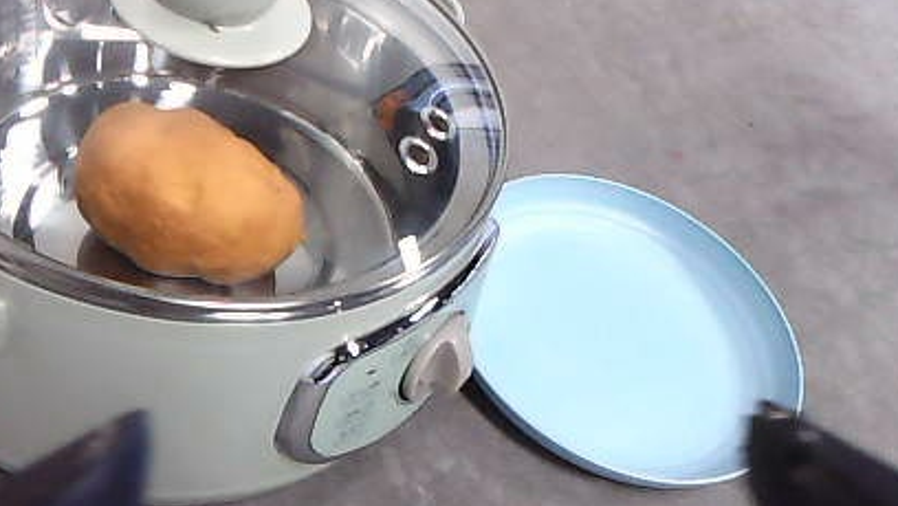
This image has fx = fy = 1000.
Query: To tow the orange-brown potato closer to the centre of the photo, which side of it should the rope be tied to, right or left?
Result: Right
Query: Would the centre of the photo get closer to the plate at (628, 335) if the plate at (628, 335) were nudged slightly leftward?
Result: Yes
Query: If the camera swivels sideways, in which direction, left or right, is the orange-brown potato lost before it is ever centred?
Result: Right
